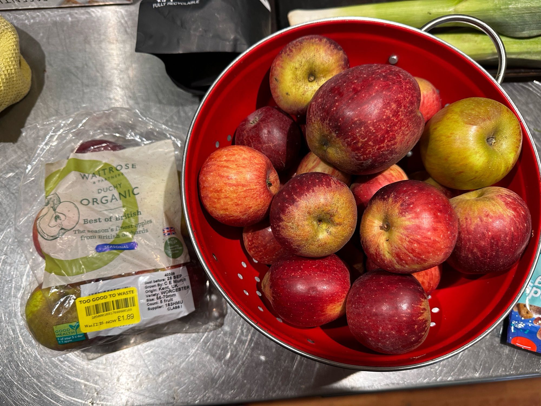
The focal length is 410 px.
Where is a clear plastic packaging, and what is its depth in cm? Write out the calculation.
Location: (108, 236)
Edges: (86, 112), (127, 344)
Size in pixels = sqrt((127 - 86)^2 + (344 - 112)^2) = 236 px
True size ≈ 19.5 cm
Depth = focal length * true size / size in pixels = 410 * 19.5 / 236 = 33.9 cm
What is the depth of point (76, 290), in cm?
32.5
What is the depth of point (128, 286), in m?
0.33
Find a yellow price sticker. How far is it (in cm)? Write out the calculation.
Location: (108, 309)
Edges: (78, 315), (138, 303)
Size in pixels = sqrt((138 - 78)^2 + (315 - 303)^2) = 61 px
True size ≈ 4.9 cm
Depth = focal length * true size / size in pixels = 410 * 4.9 / 61 = 32.9 cm
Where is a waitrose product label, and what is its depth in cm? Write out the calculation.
Location: (111, 213)
Edges: (42, 251), (178, 177)
Size in pixels = sqrt((178 - 42)^2 + (251 - 177)^2) = 155 px
True size ≈ 12.8 cm
Depth = focal length * true size / size in pixels = 410 * 12.8 / 155 = 33.9 cm
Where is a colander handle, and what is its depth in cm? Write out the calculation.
Location: (480, 27)
Edges: (442, 16), (506, 57)
Size in pixels = sqrt((506 - 442)^2 + (57 - 16)^2) = 76 px
True size ≈ 5.5 cm
Depth = focal length * true size / size in pixels = 410 * 5.5 / 76 = 29.7 cm
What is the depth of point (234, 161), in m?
0.28
